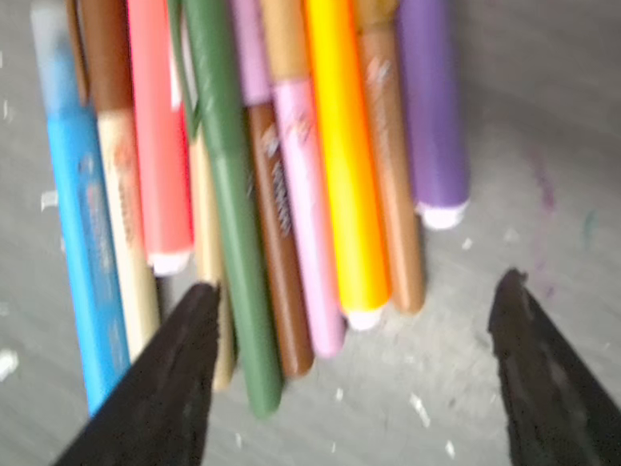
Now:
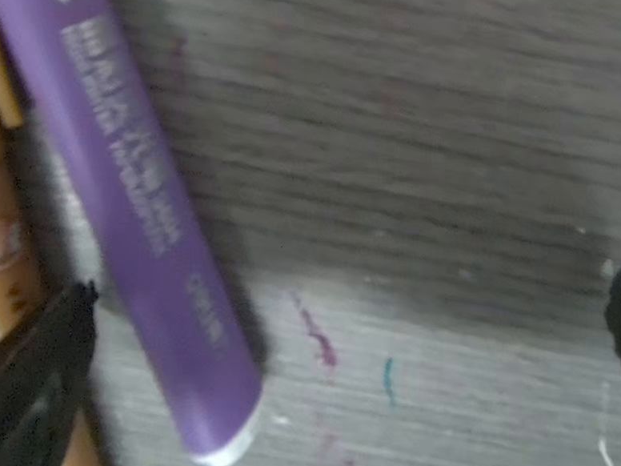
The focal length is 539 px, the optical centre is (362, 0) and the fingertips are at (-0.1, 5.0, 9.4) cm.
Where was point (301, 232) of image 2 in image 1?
[547, 109]
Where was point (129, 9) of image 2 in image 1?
out of view
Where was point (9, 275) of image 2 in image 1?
[388, 88]
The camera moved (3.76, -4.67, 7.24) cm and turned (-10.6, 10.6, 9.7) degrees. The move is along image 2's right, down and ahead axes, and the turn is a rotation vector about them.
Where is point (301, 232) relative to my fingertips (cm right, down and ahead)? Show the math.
Match in image 1: (547, 109)
Lens distortion: small
With the camera's turn undone = (547, 109) rotated by (10.6, -10.6, -9.7) degrees = (446, -17)
Shift in y = -17 − 232 = -249 px
Pixels from centre = -17 − 0 = -17 px
Depth = (focal length × move down − pixels from centre × move ahead) / shift = (539 × (-4.67) − (-17) × 7.24) / (-249) = (-2517.13 − (-123.08)) / (-249) = -2394.05 / (-249) = 9.6 cm
Right of the camera ≈ -1.1 cm
Down from the camera ≈ 3.9 cm
Offset = (right, down, depth) − fingertips = (-1.1, 3.9, 9.6) − (-0.1, 5.0, 9.4) = (-1.0, -1.1, 0.2) cm
Between the fingers? maybe
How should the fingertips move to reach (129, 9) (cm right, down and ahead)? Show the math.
Match in image 1: out of view, so can't triangulate
Estimated depth ≈ 9.2 cm
Right of the camera = (x − centre x) × depth / focal length = (129 − 362) × 9.2 / 539 = -4.0 cm
Down from the camera = (y − centre y) × depth / focal length = (9 − 0) × 9.2 / 539 = 0.2 cm
Offset = (right, down, depth) − fingertips = (-4.0, 0.2, 9.2) − (-0.1, 5.0, 9.4) = (-3.9, -4.8, -0.2) cm
Between the fingers? no
